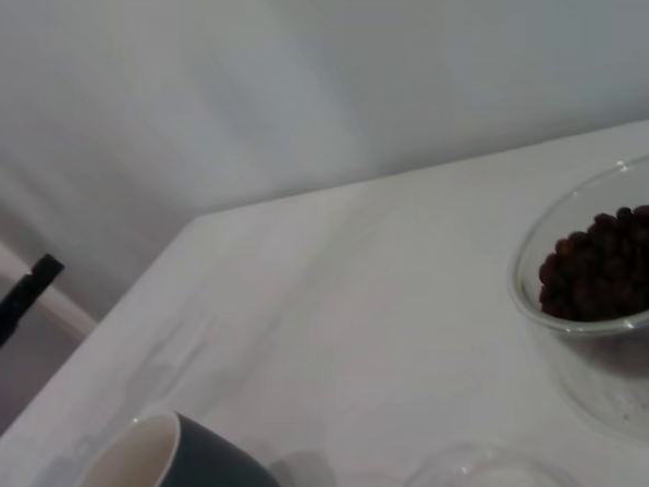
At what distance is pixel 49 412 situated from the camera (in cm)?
68.9

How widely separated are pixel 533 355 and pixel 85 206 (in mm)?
863

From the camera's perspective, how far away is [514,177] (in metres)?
0.419

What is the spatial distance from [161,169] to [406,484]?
1.925ft

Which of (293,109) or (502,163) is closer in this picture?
(502,163)

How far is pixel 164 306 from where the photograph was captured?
0.683 meters

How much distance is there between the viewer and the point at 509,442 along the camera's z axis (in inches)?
11.33

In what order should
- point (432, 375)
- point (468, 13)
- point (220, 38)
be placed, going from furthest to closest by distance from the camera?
point (220, 38), point (468, 13), point (432, 375)

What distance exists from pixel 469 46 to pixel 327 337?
0.705ft

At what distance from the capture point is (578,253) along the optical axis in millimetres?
234

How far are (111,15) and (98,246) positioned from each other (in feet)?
1.982

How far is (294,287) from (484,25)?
0.237 m

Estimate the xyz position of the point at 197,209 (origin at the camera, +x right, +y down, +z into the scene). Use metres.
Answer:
(-0.160, -0.043, 0.838)

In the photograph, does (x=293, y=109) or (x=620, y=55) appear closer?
(x=620, y=55)

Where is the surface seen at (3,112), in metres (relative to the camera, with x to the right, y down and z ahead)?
(-0.440, -0.180, 0.925)

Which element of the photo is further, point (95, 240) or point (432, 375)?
point (95, 240)

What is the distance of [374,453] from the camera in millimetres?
338

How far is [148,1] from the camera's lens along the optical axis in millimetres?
571

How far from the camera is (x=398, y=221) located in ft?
1.587

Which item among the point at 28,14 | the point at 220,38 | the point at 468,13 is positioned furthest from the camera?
the point at 28,14

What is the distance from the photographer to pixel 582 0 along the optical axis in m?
0.373

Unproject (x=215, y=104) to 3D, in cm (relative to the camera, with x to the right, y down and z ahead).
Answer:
(-10.5, -13.4, 63.9)

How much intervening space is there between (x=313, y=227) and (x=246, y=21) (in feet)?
0.581
